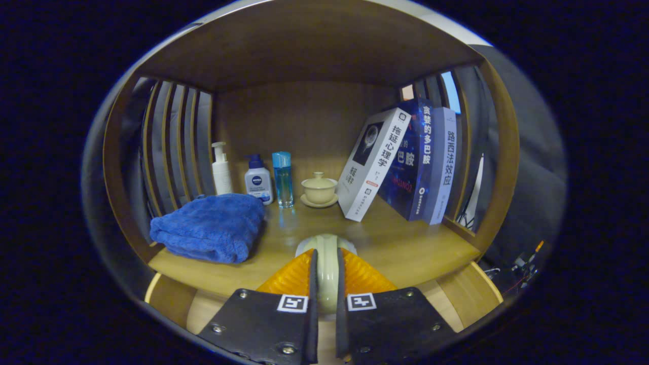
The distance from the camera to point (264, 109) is 370 mm.
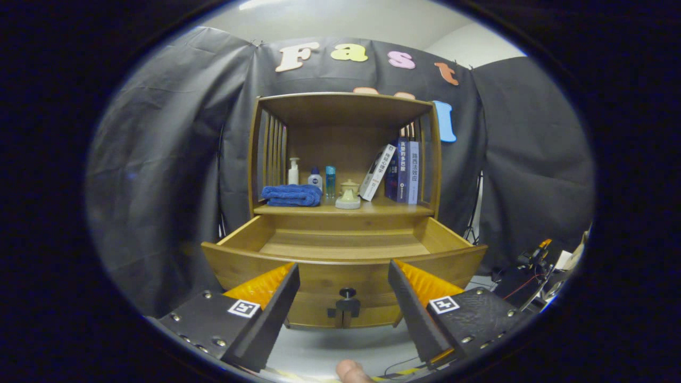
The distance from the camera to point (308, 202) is 504 mm.
